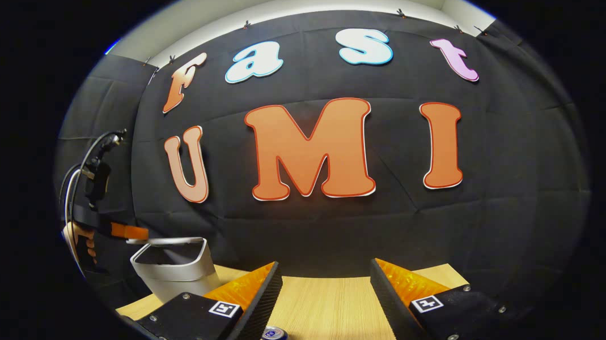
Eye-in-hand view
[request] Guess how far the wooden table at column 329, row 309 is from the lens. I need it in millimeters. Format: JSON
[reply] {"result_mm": 390}
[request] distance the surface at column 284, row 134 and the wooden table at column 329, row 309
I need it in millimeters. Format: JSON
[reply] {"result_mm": 622}
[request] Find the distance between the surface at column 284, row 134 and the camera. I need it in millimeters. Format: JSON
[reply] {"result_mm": 539}
